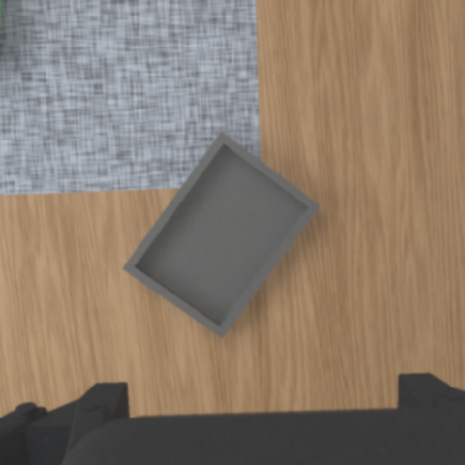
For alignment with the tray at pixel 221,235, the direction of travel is left.
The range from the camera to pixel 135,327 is 13 inches.
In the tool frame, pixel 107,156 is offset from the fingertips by 3 inches left, 3 inches up and 7 inches forward.
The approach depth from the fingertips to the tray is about 7 inches.
